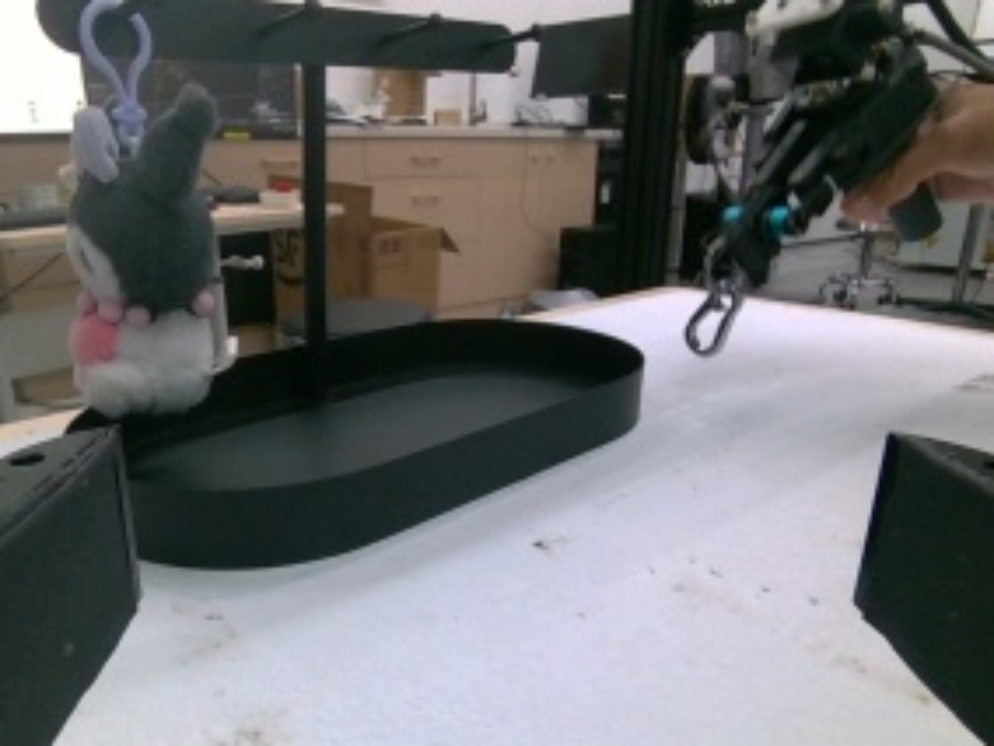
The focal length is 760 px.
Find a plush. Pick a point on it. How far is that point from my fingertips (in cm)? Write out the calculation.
Where the fingertips would meet: pixel (485, 470), depth ≈ 11.4 cm
Plush: pixel (148, 344), depth ≈ 30.2 cm
Ahead = object depth - fingertip depth = 30.2 - 11.4 = 18.8 cm
Right of the fingertips ≈ -11.8 cm
Down from the fingertips ≈ -3.8 cm
Total distance = √(ahead² + right² + down²) = √(18.8² + (-11.8)² + (-3.8)²) = 22.5 cm
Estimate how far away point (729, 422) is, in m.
0.393
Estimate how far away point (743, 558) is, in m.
0.264
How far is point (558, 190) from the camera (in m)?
3.434
